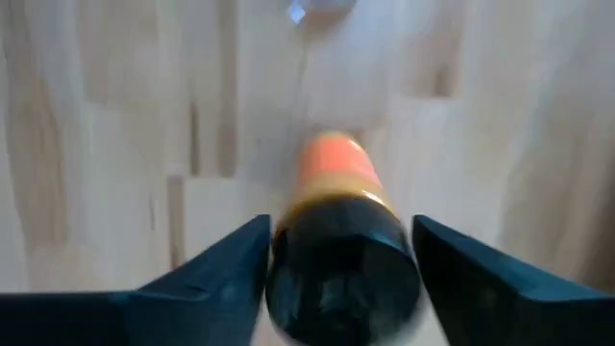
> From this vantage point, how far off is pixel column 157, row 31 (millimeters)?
The camera is 173 mm from pixel column 157, row 31.
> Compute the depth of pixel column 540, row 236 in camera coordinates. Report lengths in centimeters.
I'd estimate 21.6 cm.
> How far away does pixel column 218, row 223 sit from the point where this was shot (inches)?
That's 7.8 in.
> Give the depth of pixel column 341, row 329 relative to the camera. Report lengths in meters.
It's about 0.079 m away.
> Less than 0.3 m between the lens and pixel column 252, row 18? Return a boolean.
true
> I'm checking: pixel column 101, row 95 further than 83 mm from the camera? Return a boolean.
true
